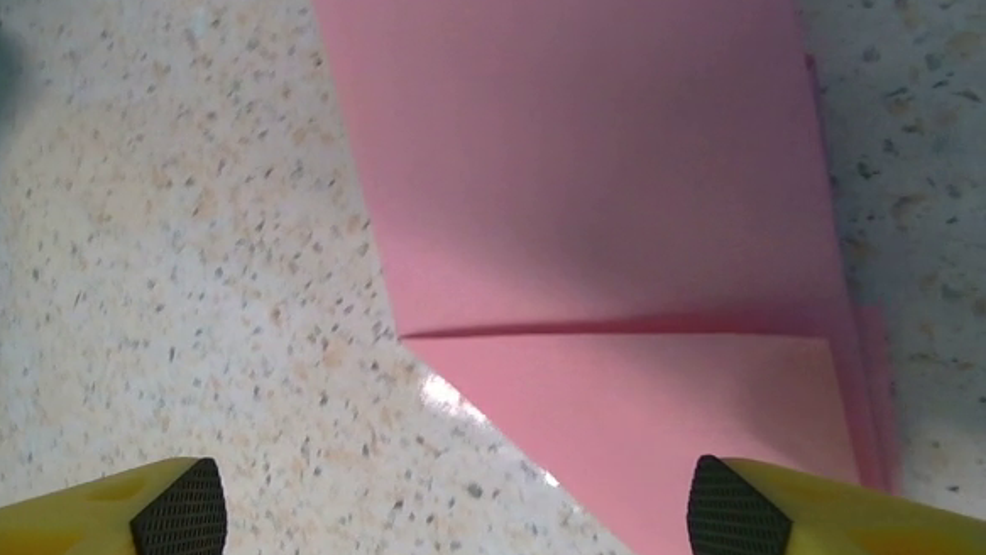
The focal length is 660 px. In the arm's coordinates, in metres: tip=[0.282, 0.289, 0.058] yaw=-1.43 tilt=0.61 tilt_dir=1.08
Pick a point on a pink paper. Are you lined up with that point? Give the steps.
Pink paper: at (616, 412)
Going straight down, the gripper lands at: (575, 388)
Offset right in the picture ≈ 0.008 m
Offset up in the picture ≈ -0.003 m
Picture right, in the arm's axes = (cos(yaw), sin(yaw)) = (cos(-1.43), sin(-1.43)) = (0.140, -0.990)
Picture up, in the arm's axes = (-sin(yaw), cos(yaw)) = (0.990, 0.140)
Move = offset right × picture right + offset up × picture up = 0.008 × (0.140, -0.990) + (-0.003) × (0.990, 0.140) = (-0.002, -0.008) m
Goal = tip + move = (0.282, 0.289) + (-0.002, -0.008) = (0.280, 0.281) m
Length of the move = √((-0.002)² + (-0.008)²) = 0.008 m
Lined up (within 0.02 m)? 0.008 < 0.02, so yes
